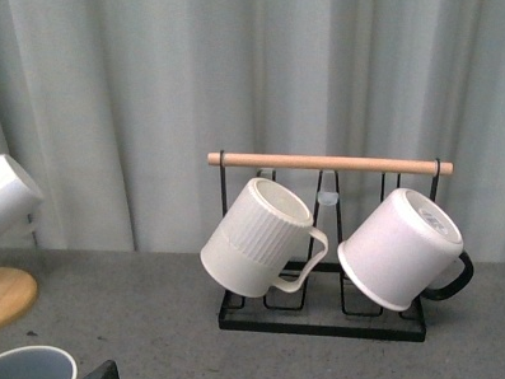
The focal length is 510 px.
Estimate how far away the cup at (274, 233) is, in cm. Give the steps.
Real size: about 11.6 cm
Edges: (235, 292), (299, 198)
Apparent size = sqrt((299 - 235)^2 + (292 - 198)^2) = 114 px
Depth = focal length * real size / apparent size = 510 * 11.6 / 114 = 51.9 cm
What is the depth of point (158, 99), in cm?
60.1
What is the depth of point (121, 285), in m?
0.64
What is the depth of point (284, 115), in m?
0.62
